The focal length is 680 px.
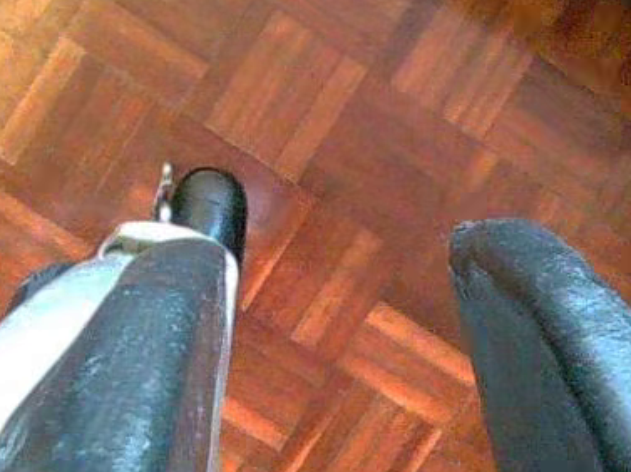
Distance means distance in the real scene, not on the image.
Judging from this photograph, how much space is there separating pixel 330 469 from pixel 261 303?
0.627 ft

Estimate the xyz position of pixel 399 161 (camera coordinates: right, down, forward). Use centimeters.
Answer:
(8.2, -7.4, 65.9)

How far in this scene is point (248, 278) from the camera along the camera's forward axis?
2.203ft

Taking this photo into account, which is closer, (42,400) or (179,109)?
(42,400)

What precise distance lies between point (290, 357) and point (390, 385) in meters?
0.108

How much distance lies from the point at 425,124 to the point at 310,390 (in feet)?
0.965

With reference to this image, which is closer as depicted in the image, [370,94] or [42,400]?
[42,400]

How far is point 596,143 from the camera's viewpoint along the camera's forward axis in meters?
0.663

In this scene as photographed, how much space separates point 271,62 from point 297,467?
1.360 feet

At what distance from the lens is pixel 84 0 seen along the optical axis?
2.062 feet

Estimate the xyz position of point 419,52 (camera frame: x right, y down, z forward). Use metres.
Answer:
(0.100, -0.178, 0.642)

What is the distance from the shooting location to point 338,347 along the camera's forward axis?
68.5 centimetres

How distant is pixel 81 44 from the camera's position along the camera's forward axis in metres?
0.634

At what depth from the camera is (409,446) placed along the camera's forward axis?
0.703 m

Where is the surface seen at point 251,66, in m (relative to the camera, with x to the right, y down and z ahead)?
(-0.063, -0.164, 0.641)

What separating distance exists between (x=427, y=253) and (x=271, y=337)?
179 mm

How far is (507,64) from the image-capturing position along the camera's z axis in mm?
647

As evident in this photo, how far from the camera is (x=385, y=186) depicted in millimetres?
662

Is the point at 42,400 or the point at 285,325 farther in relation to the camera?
the point at 285,325

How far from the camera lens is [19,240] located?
657 millimetres

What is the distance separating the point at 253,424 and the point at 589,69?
49.4 centimetres
